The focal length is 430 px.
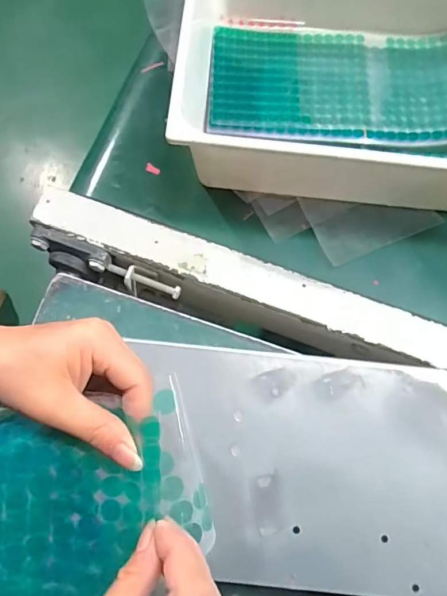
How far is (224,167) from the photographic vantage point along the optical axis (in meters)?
0.440

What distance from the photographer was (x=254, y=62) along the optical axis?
51.9 centimetres

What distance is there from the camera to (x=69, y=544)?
0.778 ft

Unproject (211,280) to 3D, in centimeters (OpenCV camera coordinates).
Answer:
(-1.3, -1.9, 45.8)

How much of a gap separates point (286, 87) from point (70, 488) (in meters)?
0.475

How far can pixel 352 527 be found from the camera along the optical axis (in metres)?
0.294

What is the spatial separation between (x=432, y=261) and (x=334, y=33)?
1.008ft

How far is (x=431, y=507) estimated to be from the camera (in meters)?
0.295

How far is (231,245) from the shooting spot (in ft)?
1.561

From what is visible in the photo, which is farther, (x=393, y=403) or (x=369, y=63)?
(x=369, y=63)

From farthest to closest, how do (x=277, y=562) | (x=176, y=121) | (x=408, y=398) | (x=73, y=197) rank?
(x=73, y=197), (x=176, y=121), (x=408, y=398), (x=277, y=562)

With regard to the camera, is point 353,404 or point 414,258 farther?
point 414,258

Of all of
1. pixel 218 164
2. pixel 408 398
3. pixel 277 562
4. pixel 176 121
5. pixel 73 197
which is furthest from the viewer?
pixel 73 197

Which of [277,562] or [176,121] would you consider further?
[176,121]

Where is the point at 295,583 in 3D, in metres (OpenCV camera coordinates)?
(0.048, 0.189, 0.285)

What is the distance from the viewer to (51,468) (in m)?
0.233

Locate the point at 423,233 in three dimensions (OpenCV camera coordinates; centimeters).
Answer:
(22.1, -7.2, 48.3)

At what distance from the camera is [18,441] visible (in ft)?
0.768

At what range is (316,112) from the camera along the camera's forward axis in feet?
1.675

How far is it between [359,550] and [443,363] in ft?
0.757

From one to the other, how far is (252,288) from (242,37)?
31.6 centimetres

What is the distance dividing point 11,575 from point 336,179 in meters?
0.409

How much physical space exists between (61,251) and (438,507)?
42.7 cm
